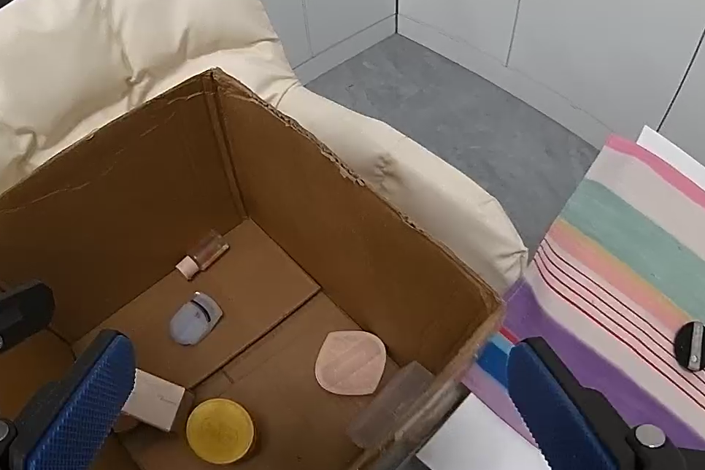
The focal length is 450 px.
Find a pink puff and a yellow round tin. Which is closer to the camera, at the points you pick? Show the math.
Pink puff: at (350, 362), depth ≈ 41.0 cm
Yellow round tin: at (220, 430), depth ≈ 33.7 cm
Compare the depths: 33.7 < 41.0
Closer to the camera: yellow round tin
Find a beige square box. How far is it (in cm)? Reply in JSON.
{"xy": [157, 397], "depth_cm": 35.3}
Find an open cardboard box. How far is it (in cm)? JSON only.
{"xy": [82, 201], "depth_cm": 34.7}
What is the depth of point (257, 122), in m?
0.34
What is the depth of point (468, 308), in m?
0.26
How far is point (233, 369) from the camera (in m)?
0.43
